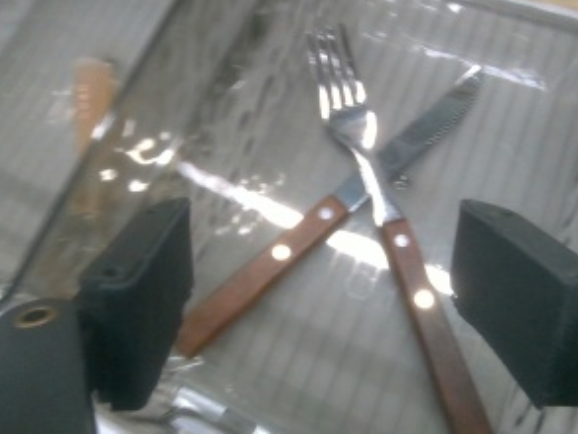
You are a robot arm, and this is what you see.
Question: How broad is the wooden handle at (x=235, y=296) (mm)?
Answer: 15 mm

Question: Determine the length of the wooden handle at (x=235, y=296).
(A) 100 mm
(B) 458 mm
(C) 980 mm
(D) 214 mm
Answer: A

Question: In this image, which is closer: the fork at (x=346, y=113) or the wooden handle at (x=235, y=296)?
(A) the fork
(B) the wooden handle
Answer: B

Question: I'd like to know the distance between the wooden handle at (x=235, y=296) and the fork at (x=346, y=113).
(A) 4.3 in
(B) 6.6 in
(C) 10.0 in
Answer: A

